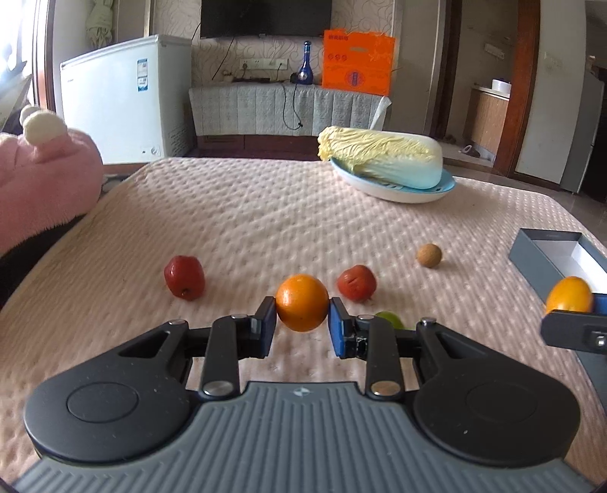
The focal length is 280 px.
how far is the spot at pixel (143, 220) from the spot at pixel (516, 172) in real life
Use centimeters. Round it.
Best guess: 295cm.
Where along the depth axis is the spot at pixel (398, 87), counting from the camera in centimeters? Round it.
The spot at pixel (398, 87) sits about 177cm away.
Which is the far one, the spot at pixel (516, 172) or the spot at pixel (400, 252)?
The farther one is the spot at pixel (516, 172).
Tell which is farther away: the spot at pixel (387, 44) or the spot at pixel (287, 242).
The spot at pixel (387, 44) is deeper.
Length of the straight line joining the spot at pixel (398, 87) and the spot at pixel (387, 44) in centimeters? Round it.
I get 56cm.
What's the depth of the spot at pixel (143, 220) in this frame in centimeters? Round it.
Looks like 31cm.
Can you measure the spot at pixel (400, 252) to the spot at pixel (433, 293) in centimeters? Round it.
Close to 6cm.
